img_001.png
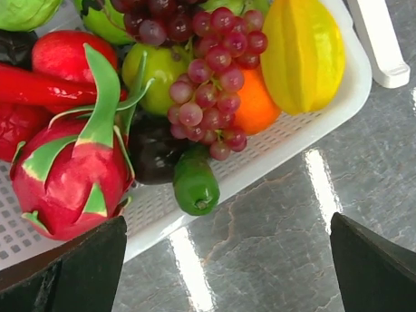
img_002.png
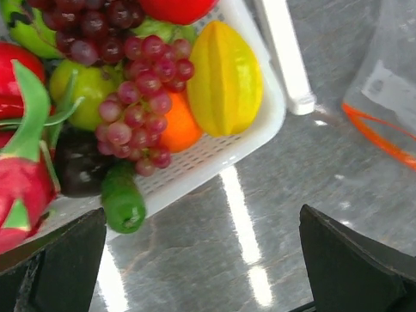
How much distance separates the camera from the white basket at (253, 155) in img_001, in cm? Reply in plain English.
Approximately 29.7 centimetres.

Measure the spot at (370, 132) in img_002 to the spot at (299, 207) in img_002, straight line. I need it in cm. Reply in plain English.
About 14.3 centimetres.

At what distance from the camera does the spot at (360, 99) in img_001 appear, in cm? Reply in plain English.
Around 28.0 centimetres.

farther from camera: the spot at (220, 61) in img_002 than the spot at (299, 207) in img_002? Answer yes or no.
no

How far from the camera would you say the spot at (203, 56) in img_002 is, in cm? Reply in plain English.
Roughly 28.2 centimetres.

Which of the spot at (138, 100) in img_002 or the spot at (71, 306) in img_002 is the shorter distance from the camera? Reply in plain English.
The spot at (71, 306) in img_002, by the look of it.

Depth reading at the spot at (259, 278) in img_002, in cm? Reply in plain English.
I'd say 41.1 centimetres.

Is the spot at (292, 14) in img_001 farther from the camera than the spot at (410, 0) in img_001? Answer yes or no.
no

